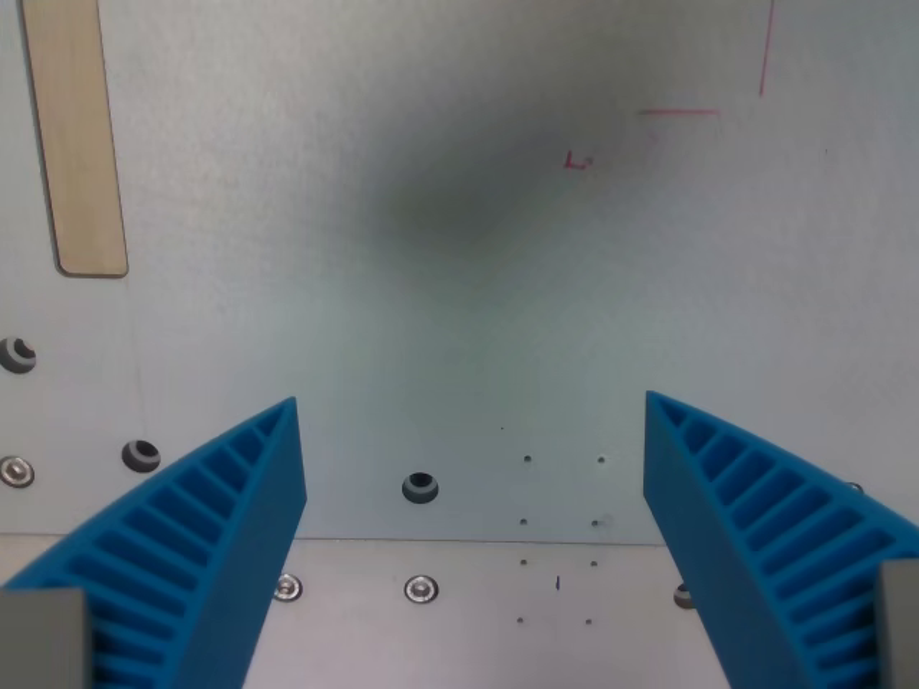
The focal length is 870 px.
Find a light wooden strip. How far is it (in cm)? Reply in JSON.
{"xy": [78, 137], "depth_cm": 36.3}
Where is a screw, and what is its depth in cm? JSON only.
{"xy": [420, 590], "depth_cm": 43.8}
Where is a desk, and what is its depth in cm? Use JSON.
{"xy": [430, 316], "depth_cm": 39.4}
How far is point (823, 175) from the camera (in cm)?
37.2
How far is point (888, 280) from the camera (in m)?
0.390
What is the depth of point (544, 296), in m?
0.391
